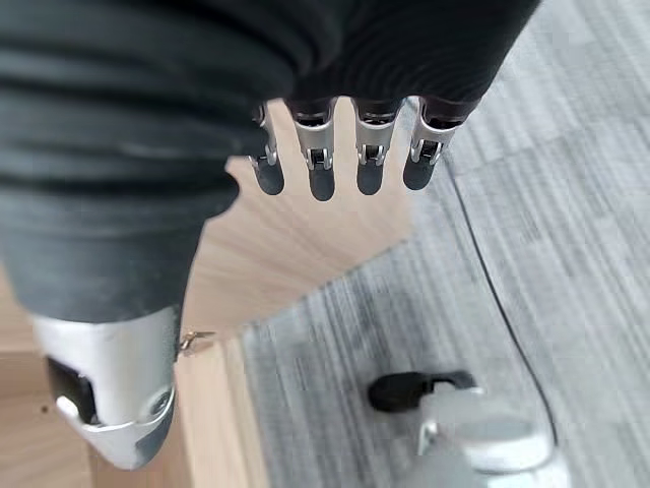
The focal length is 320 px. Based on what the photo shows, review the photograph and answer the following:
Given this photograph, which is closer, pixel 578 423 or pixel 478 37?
pixel 478 37

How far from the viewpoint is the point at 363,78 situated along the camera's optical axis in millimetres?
75

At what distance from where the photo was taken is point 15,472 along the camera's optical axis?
0.507 m

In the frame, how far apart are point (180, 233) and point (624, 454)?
732 mm

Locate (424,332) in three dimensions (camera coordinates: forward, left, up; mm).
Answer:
(590, -212, -135)

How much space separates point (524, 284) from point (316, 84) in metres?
0.618

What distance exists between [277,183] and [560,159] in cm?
64.7

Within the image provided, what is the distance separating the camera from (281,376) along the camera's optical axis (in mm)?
650

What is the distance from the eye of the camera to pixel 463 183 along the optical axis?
2.021 ft

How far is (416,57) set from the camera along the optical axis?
0.227 feet

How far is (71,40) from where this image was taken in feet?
0.118

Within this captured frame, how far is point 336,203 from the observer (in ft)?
1.028

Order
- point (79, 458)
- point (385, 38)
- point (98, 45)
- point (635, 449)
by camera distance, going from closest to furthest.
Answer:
1. point (98, 45)
2. point (385, 38)
3. point (635, 449)
4. point (79, 458)

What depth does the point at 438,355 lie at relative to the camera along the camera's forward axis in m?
0.576

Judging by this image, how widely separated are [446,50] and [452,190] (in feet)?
2.005

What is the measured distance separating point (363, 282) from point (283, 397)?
0.918ft

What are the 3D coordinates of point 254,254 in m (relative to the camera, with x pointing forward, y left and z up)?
(0.330, 0.057, 0.005)

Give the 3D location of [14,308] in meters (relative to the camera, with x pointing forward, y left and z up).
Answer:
(0.230, 0.213, -0.035)

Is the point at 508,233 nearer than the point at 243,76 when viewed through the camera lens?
No

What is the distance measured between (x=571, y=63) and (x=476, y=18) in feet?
2.608

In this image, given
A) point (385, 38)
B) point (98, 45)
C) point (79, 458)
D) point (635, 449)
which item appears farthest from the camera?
point (79, 458)

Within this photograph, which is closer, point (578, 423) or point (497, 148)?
point (578, 423)

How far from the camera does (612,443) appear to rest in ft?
1.597
